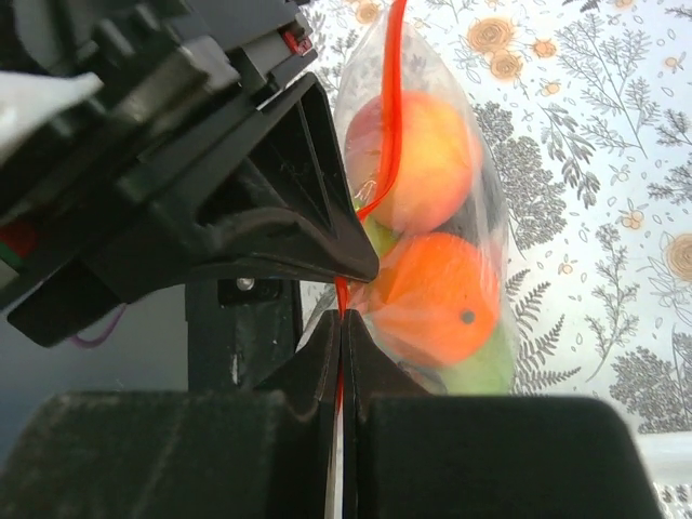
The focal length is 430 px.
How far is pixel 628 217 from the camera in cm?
35.3

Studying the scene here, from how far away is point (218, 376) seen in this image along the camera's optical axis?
16.74 inches

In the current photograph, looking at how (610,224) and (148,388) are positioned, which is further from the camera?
(148,388)

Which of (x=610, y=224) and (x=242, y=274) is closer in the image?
(x=242, y=274)

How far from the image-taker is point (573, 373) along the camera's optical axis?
338 millimetres

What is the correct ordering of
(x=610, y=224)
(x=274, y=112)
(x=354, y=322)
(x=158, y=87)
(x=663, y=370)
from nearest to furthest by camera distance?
(x=158, y=87) → (x=274, y=112) → (x=354, y=322) → (x=663, y=370) → (x=610, y=224)

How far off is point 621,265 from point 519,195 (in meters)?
0.101

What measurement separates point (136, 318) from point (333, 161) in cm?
40.3

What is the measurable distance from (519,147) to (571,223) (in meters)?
0.085

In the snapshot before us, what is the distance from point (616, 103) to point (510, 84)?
0.094 metres

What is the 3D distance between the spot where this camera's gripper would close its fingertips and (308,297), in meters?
0.271

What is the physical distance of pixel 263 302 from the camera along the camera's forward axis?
433 mm

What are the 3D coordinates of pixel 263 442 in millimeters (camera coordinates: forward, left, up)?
(42, 8, -18)

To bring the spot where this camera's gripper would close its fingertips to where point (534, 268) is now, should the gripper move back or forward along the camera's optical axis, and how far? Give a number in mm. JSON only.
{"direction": "forward", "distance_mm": 216}

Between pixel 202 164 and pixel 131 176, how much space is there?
0.56 inches

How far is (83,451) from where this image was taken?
0.031m

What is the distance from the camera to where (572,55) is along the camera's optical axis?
0.400 meters

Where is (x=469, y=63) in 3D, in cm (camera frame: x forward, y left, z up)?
(42.8, -12.5, 20.4)

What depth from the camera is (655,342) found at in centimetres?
32.7

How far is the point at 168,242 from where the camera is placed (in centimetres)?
6.8

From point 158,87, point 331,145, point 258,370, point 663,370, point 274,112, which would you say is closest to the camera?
point 158,87

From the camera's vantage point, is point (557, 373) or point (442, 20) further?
point (442, 20)

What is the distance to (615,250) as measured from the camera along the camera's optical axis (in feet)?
1.150

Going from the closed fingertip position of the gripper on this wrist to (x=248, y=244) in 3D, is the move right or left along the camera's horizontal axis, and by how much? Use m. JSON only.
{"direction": "left", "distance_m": 0.022}

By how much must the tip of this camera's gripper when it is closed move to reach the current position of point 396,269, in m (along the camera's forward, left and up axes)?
(0.050, -0.025, 0.017)

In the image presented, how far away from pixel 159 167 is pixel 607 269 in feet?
1.228

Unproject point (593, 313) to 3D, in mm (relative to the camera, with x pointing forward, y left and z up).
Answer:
(344, -201, -40)
